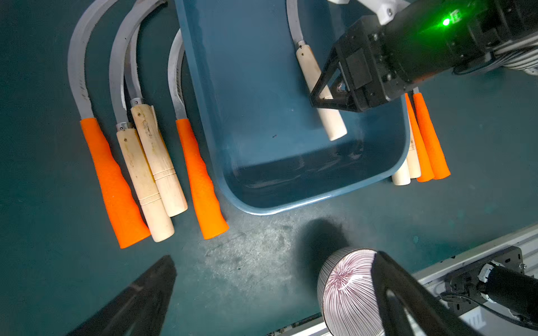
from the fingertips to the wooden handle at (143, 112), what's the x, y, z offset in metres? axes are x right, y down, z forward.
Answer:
(-0.144, -0.107, 0.124)
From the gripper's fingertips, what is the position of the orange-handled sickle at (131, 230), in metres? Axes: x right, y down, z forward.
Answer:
(-0.154, 0.020, 0.119)
